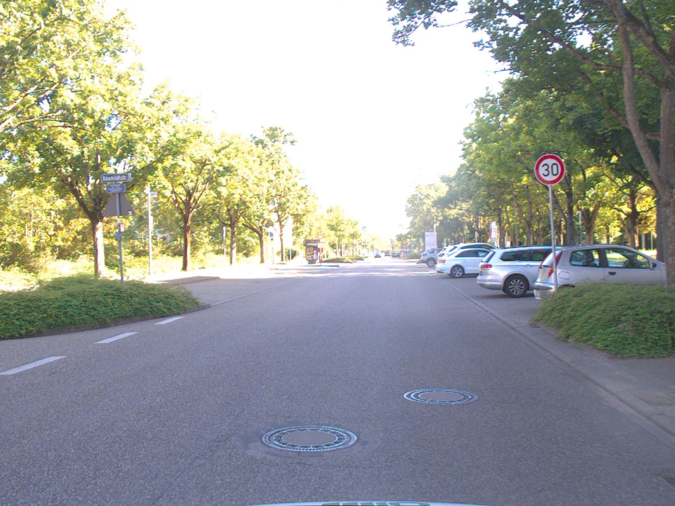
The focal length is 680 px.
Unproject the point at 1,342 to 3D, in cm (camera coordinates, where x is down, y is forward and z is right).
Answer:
(163, 1307, -643)

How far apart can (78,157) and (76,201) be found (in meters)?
9.79

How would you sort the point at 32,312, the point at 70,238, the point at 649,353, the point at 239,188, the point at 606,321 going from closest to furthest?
the point at 649,353 < the point at 606,321 < the point at 32,312 < the point at 70,238 < the point at 239,188

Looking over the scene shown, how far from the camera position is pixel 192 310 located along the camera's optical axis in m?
17.8

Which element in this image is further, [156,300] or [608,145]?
[608,145]

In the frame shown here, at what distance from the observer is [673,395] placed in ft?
21.5

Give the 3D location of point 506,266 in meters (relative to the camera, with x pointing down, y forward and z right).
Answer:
(0.39, 20.39, 5.08)

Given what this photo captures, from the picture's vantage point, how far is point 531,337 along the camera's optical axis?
11.8 meters

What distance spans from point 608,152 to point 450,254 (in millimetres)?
12124

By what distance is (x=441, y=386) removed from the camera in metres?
7.67

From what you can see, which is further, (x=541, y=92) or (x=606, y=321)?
(x=541, y=92)

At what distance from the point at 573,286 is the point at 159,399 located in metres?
8.63

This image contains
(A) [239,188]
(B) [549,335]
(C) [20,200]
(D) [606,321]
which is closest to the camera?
(D) [606,321]

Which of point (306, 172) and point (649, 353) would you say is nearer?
point (649, 353)

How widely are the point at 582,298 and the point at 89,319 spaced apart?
1012cm

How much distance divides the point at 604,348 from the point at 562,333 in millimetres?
1939

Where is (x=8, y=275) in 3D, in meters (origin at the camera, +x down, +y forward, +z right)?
(0.82, 25.70, -12.39)

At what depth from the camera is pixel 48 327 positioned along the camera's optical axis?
46.0 feet

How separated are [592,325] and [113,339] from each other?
323 inches

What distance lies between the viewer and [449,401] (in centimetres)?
699

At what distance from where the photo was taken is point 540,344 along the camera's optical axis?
11083 mm

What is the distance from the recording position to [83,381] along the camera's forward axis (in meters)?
8.35

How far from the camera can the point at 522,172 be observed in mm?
37091
